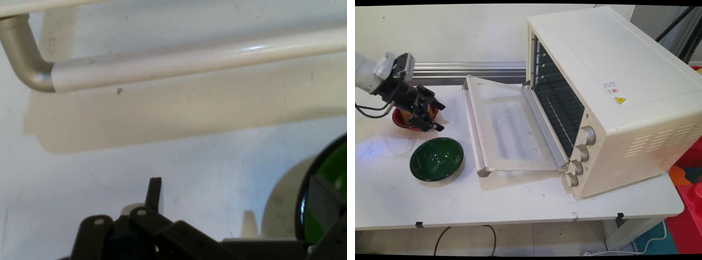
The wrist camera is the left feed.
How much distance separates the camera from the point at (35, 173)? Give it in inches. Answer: It's about 11.8 in away.
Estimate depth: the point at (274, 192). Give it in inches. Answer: Its depth is about 11.0 in.
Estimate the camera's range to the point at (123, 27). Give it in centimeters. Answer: 33.7 cm.
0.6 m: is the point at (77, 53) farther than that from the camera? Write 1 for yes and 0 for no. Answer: 0
